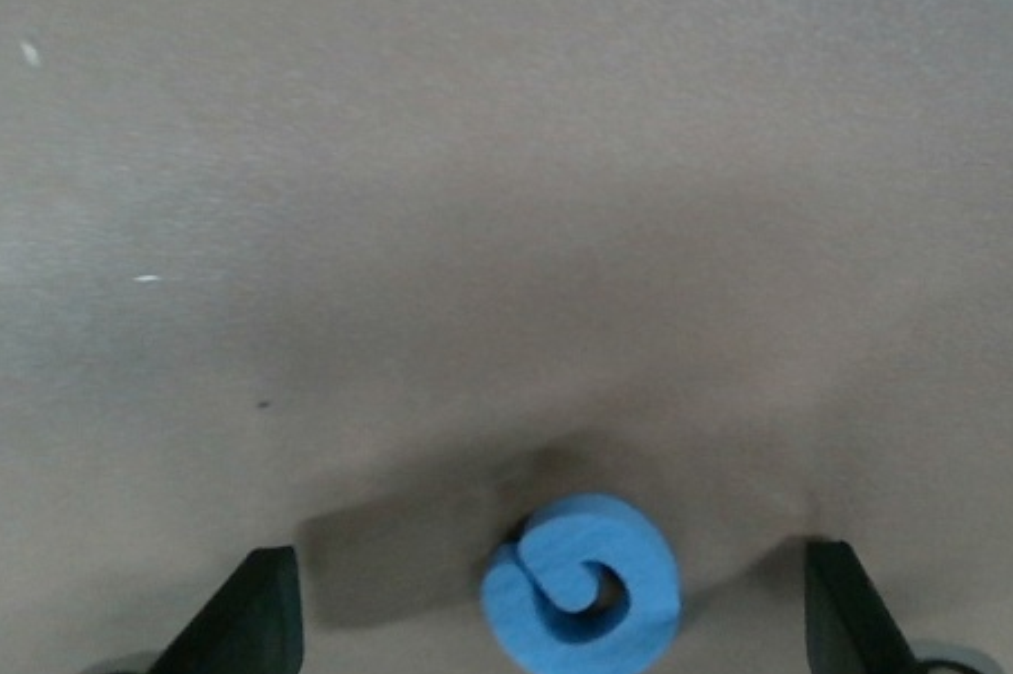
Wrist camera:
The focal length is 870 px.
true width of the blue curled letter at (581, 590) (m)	0.033
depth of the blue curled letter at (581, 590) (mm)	145
